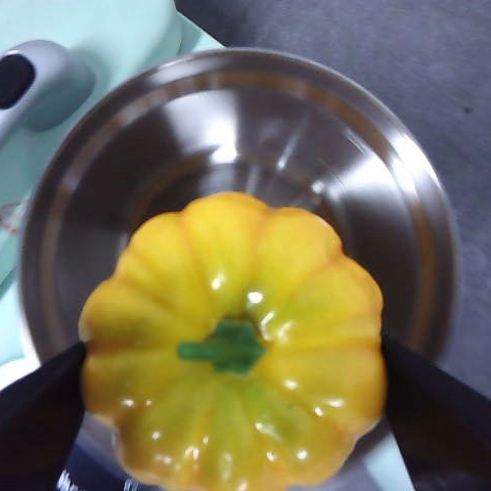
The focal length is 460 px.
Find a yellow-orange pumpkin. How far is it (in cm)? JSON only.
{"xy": [234, 339], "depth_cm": 9.9}
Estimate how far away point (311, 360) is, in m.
0.096
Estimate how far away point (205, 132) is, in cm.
19.0
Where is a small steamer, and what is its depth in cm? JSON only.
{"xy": [235, 184], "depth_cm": 20.3}
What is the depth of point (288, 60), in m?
0.163
